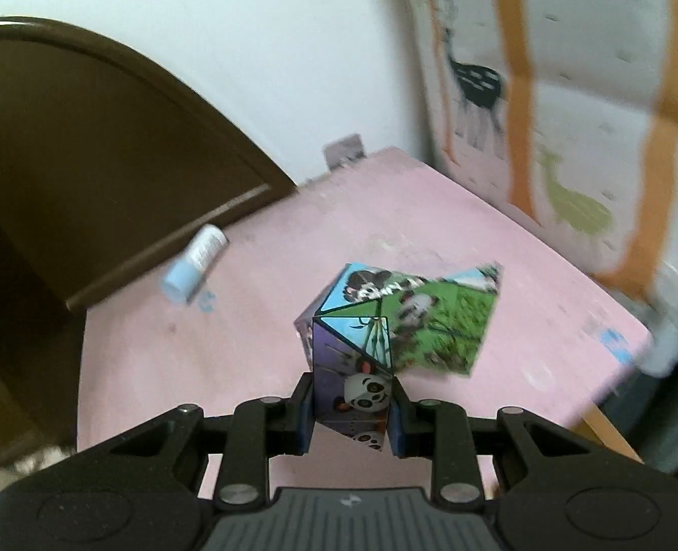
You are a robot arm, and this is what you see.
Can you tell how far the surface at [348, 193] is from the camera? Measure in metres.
0.438 m

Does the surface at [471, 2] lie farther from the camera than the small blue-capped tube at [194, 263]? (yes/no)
no

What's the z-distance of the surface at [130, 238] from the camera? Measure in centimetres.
39.6 cm

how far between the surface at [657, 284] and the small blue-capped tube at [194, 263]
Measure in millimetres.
425 mm

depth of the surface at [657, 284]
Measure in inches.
8.1 in

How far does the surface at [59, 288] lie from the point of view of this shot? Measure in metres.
0.376 m

